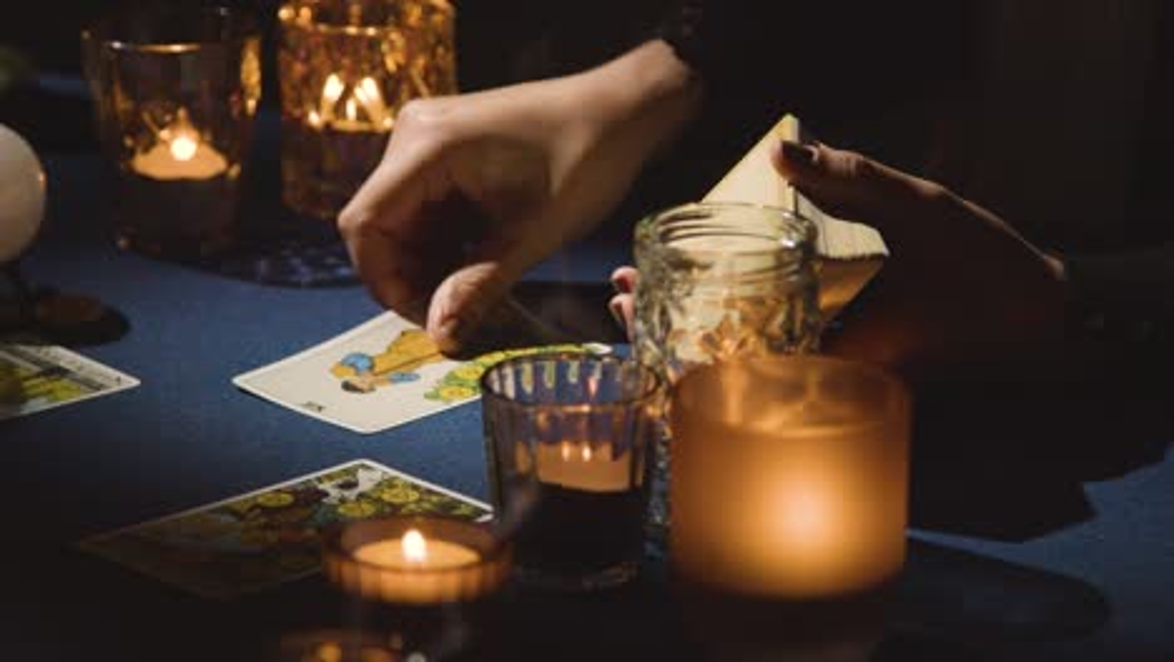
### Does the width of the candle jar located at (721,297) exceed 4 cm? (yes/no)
yes

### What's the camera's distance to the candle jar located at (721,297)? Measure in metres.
roughly 0.797 m

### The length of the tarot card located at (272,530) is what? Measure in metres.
roughly 0.120 m

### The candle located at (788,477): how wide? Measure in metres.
roughly 0.066 m

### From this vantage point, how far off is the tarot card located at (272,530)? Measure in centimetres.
roughly 80.4 cm

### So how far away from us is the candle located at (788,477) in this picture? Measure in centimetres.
roughly 70.4 cm

